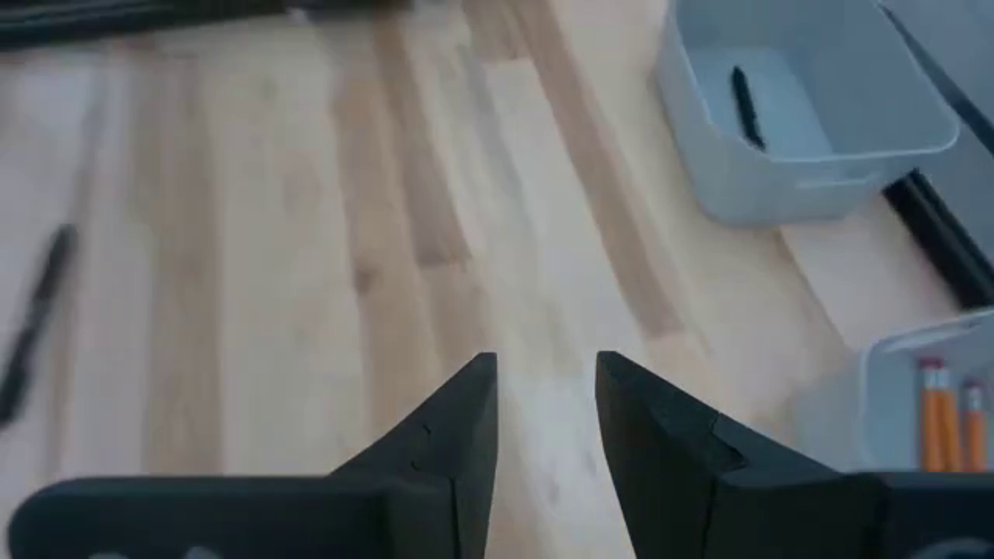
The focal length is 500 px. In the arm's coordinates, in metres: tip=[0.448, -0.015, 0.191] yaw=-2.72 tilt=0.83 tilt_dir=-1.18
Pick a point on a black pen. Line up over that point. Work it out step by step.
Black pen: pixel (16, 385)
Going straight down, the gripper lands at: (506, 472)
Error right in the picture ≈ -0.295 m
Error up in the picture ≈ 0.044 m
Picture right, in the arm's axes = (cos(yaw), sin(yaw)) = (cos(-2.72), sin(-2.72)) = (-0.912, -0.409)
Picture up, in the arm's axes = (-sin(yaw), cos(yaw)) = (0.409, -0.912)
Move = error right × picture right + error up × picture up = -0.295 × (-0.912, -0.409) + 0.044 × (0.409, -0.912) = (0.287, 0.081) m
Goal = tip + move = (0.448, -0.015) + (0.287, 0.081) = (0.735, 0.066) m
Distance to move = √(0.287² + 0.081²) = 0.298 m
Lined up to begin with (within 0.02 m)? 0.298 ≥ 0.02, so no
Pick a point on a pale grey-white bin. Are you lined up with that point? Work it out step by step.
Pale grey-white bin: pixel (854, 115)
Going straight down, the gripper lands at: (506, 472)
Error right in the picture ≈ 0.267 m
Error up in the picture ≈ 0.257 m
Picture right, in the arm's axes = (cos(yaw), sin(yaw)) = (cos(-2.72), sin(-2.72)) = (-0.912, -0.409)
Picture up, in the arm's axes = (-sin(yaw), cos(yaw)) = (0.409, -0.912)
Move = error right × picture right + error up × picture up = 0.267 × (-0.912, -0.409) + 0.257 × (0.409, -0.912) = (-0.138, -0.344) m
Goal = tip + move = (0.448, -0.015) + (-0.138, -0.344) = (0.310, -0.359) m
Distance to move = √((-0.138)² + (-0.344)²) = 0.371 m
Lined up (within 0.02 m)? 0.371 ≥ 0.02, so no
